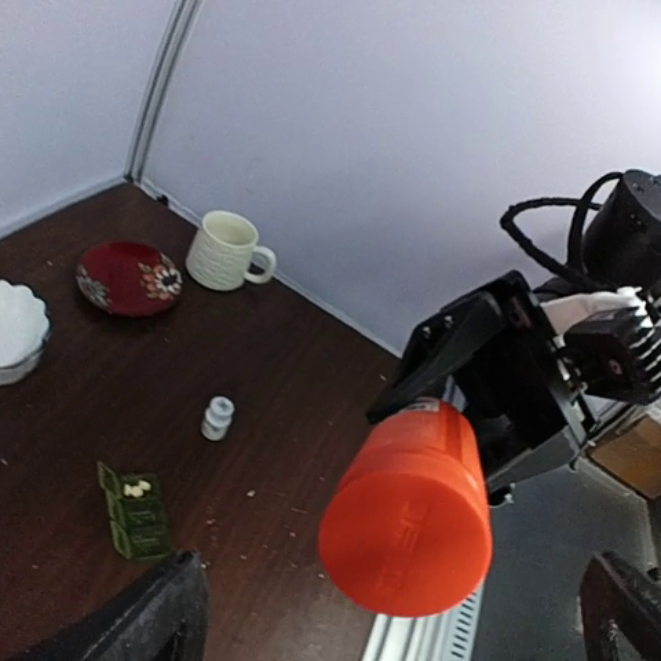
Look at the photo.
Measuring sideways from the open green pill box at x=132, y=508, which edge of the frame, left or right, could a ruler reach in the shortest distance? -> Left.
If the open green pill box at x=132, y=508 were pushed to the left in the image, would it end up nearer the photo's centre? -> No.
